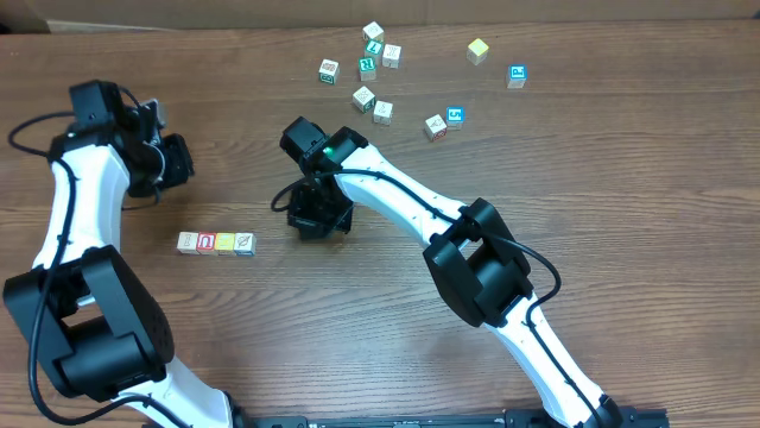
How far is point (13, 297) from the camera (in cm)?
43.9
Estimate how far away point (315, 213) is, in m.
0.826
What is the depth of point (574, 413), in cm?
66.1
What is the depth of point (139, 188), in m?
0.787
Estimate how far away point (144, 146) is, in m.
0.728
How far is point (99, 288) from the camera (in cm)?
45.0
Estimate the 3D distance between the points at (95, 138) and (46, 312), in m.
0.223
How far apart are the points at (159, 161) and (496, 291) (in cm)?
48.5
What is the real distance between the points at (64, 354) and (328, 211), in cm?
42.2
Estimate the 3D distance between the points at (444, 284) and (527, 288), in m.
0.100
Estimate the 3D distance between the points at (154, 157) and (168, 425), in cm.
34.8
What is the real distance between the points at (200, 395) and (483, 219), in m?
0.380
